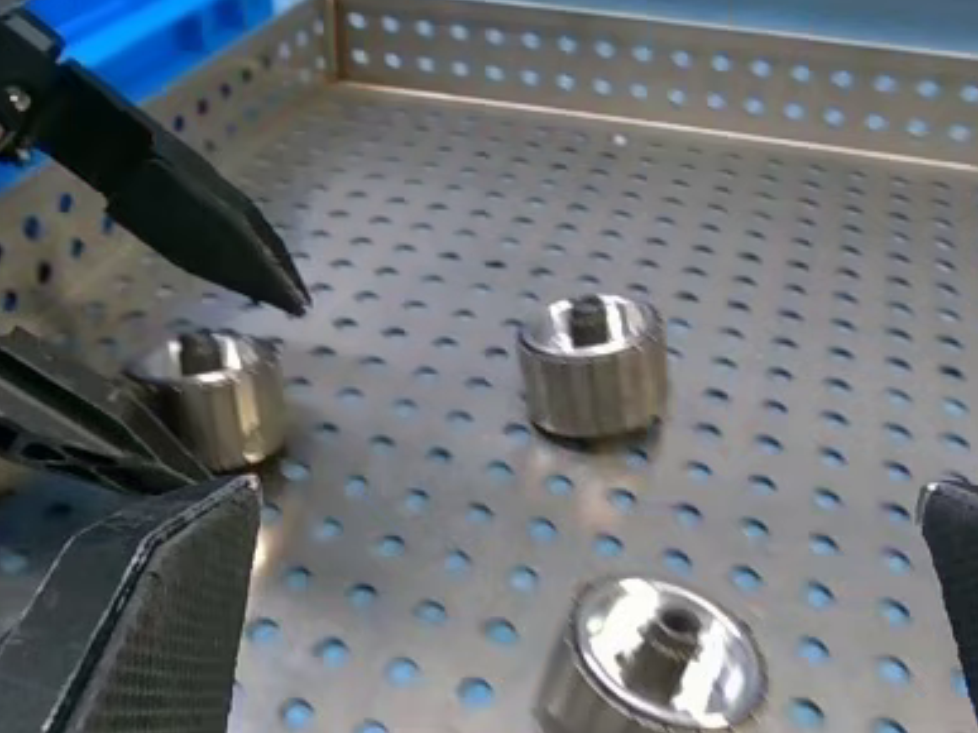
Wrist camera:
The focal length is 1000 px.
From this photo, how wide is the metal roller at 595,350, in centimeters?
About 3.4 cm.
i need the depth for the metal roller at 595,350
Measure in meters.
About 0.233 m.
